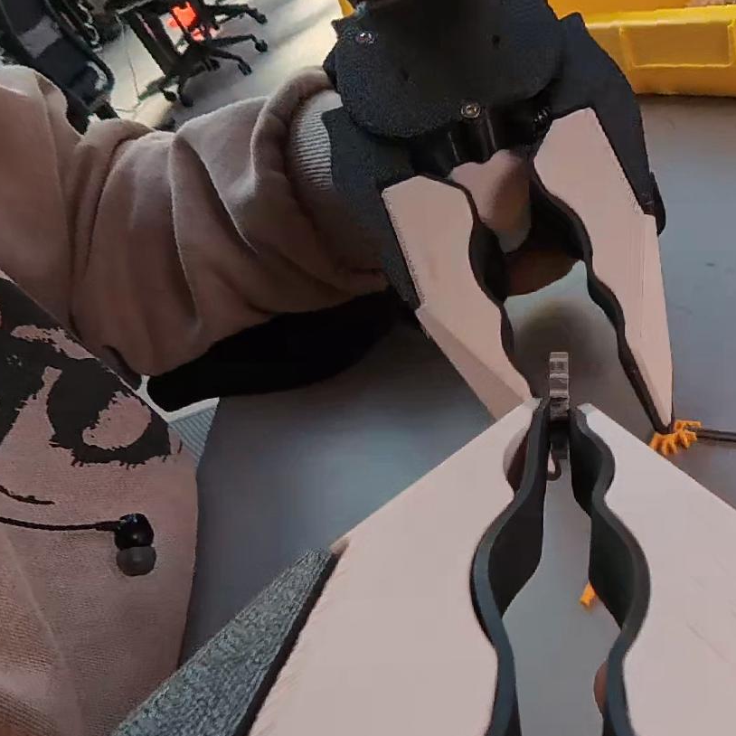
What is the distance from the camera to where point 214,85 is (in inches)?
193.58

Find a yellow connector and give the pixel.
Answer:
[676,437]

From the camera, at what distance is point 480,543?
94 millimetres

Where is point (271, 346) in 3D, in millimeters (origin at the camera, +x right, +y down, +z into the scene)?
(-44, -7, 416)

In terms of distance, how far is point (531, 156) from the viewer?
0.234 metres

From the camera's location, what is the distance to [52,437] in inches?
12.76

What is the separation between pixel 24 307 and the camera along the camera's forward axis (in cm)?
36.8

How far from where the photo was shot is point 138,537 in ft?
0.986

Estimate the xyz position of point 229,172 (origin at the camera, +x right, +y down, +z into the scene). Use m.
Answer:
(-0.056, -0.085, 0.386)

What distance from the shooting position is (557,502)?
246 mm

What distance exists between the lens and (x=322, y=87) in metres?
0.349
